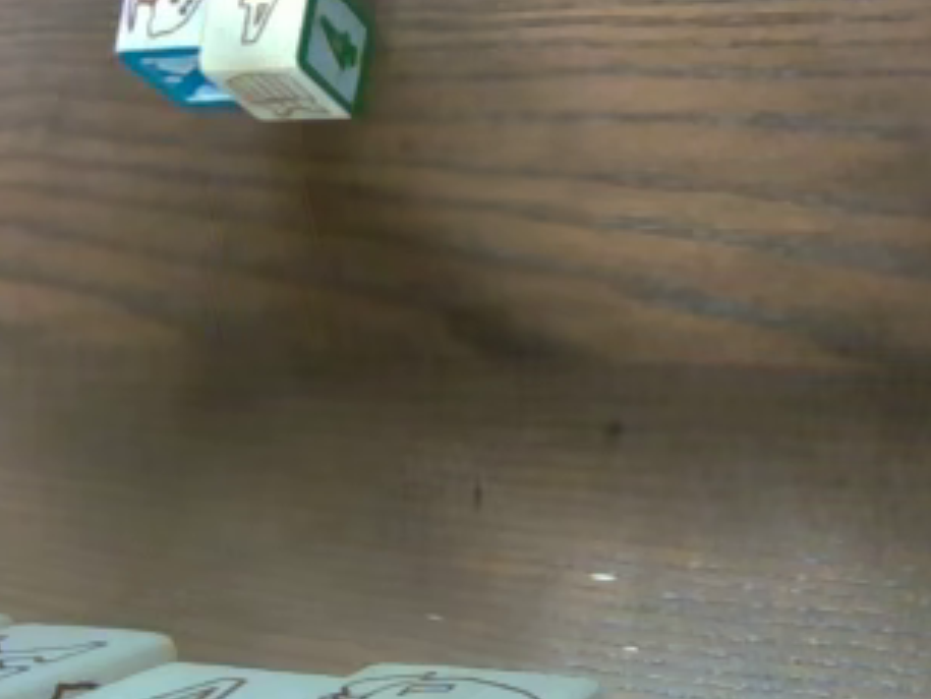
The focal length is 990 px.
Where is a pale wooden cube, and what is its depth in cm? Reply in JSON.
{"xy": [285, 35], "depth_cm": 24.3}
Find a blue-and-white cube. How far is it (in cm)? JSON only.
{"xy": [163, 4], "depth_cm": 25.6}
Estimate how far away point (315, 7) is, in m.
0.25
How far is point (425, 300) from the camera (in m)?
0.26
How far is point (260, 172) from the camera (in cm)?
27.7
